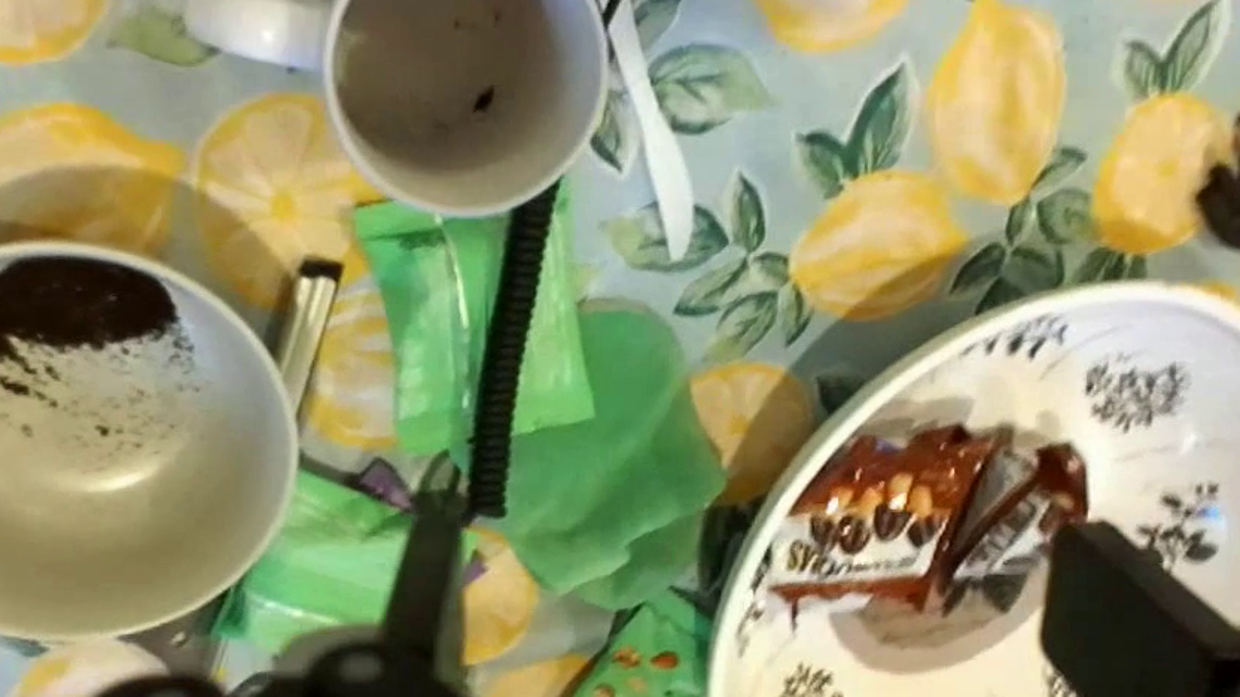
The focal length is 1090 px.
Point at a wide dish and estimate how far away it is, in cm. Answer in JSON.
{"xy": [1207, 387], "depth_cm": 51.1}
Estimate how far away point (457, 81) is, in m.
0.397
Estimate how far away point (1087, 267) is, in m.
0.516
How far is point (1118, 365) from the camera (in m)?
0.506
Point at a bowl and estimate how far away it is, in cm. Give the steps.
Position in the image: (76, 535)
Endpoints: (23, 636), (91, 248)
Apparent size = √((91 − 23)² + (636 − 248)²) = 394 px
Real size ≈ 13.4 cm
Depth = focal length × real size / apparent size = 1090 × 13.4 / 394 = 37.1 cm
